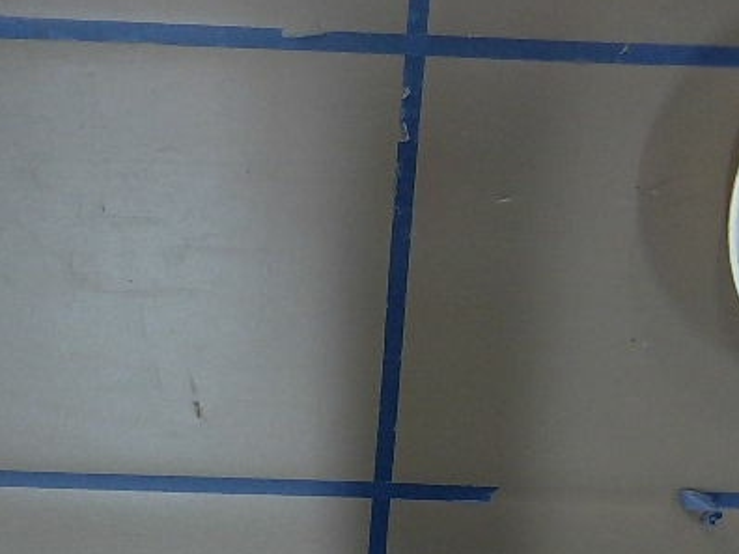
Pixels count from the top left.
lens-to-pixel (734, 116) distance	0.443 metres.
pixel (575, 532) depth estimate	0.497 metres.
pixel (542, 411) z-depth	0.476 metres.
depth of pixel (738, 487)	0.498 metres.
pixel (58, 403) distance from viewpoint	0.452 metres.
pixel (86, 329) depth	0.443 metres.
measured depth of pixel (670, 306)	0.466 metres.
